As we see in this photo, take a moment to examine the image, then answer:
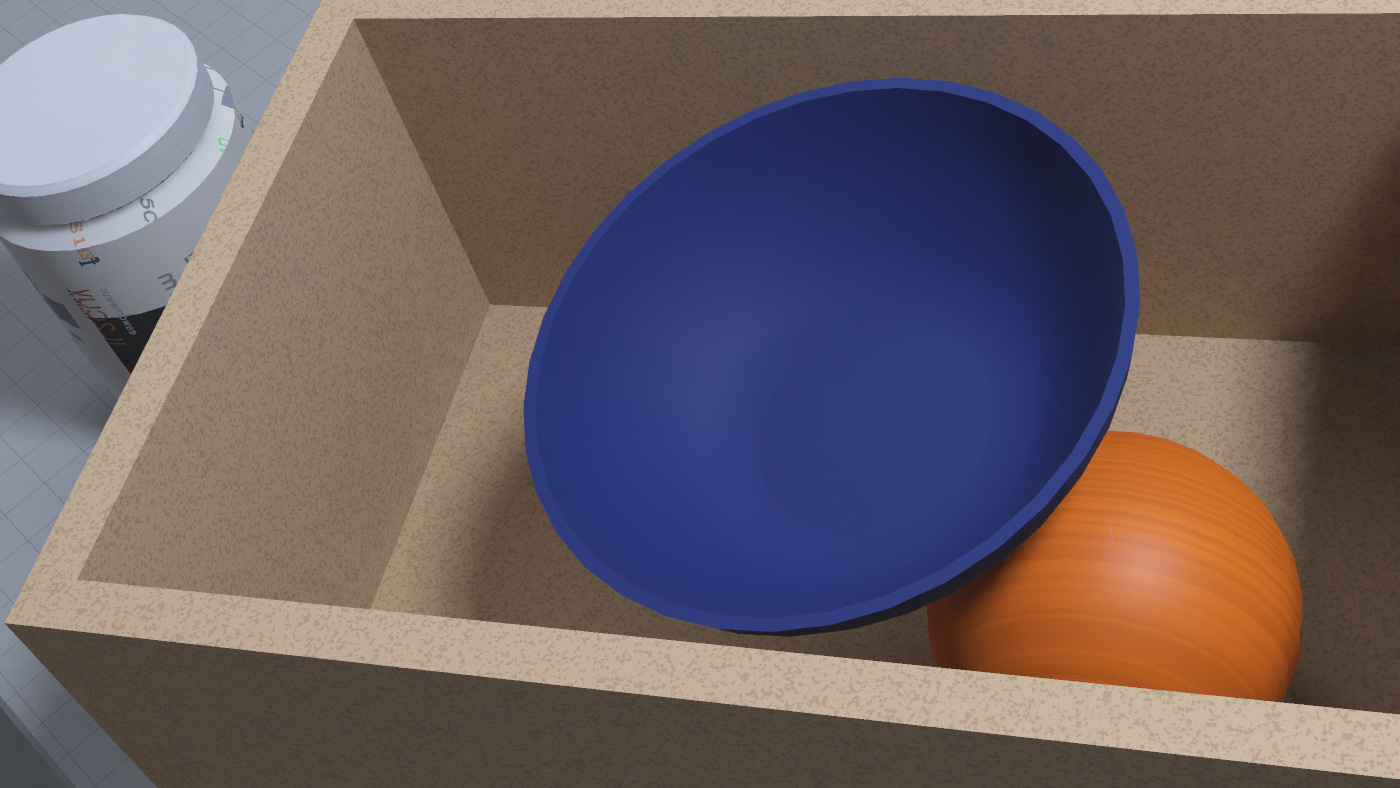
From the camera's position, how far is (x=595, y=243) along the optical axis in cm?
47.9

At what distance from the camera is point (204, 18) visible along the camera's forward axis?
2.485 feet

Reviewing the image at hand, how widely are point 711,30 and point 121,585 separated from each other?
7.73 inches

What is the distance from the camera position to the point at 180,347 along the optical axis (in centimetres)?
47.7

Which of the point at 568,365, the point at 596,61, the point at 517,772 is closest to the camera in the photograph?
the point at 517,772

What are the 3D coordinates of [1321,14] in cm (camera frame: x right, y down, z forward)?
(13.9, -8.5, 45.8)

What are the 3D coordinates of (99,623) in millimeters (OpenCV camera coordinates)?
(-126, 48, 431)

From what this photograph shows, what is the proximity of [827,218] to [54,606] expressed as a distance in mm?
197

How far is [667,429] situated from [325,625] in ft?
0.333

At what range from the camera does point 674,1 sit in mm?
513

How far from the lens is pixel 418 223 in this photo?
58.0 centimetres

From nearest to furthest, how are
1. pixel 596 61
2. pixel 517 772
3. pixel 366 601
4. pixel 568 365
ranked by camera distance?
pixel 517 772 < pixel 568 365 < pixel 596 61 < pixel 366 601

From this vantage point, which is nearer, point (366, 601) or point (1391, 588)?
point (1391, 588)

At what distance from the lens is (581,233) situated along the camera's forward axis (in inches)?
23.16

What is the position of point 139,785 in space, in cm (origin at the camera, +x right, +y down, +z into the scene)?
(-15.1, 10.5, 55.1)

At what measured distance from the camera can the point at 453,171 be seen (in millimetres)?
580

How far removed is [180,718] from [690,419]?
0.441 ft

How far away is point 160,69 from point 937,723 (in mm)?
301

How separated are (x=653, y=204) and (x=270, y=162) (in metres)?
0.101

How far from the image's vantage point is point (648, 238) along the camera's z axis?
486 mm

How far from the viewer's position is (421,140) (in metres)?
0.573

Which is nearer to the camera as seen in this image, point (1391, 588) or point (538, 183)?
point (1391, 588)
